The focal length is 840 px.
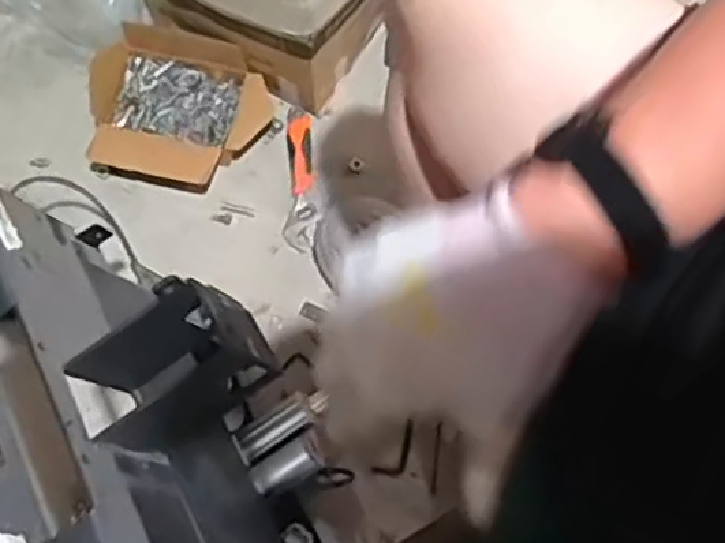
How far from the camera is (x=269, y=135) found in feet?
3.353

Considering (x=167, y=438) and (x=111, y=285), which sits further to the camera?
(x=111, y=285)

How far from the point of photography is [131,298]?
779mm

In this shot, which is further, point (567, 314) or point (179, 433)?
point (179, 433)

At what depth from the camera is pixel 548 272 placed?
1.138 feet

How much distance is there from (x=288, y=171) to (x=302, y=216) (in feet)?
0.203

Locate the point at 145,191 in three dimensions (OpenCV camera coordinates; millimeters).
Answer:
(-260, -96, 989)

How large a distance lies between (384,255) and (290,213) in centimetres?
61.1

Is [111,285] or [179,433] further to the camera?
[111,285]

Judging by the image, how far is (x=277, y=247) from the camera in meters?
0.984

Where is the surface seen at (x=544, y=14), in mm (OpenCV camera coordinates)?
(110, -156, 508)

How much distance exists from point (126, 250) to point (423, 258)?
65.9 cm

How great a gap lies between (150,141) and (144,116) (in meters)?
0.047

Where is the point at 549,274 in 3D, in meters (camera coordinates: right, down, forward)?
(0.076, 0.001, 0.347)

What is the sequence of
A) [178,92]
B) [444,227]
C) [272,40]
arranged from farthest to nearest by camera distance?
[178,92]
[272,40]
[444,227]

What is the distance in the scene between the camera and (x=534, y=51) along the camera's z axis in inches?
20.17

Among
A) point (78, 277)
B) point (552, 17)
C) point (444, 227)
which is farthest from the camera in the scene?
point (78, 277)

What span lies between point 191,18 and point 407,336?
2.420 ft

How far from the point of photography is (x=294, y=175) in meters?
1.007

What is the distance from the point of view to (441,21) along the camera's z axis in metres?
0.514

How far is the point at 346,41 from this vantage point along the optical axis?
1032 mm

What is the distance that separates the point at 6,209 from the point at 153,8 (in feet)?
1.502

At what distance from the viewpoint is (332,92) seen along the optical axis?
1.052 meters
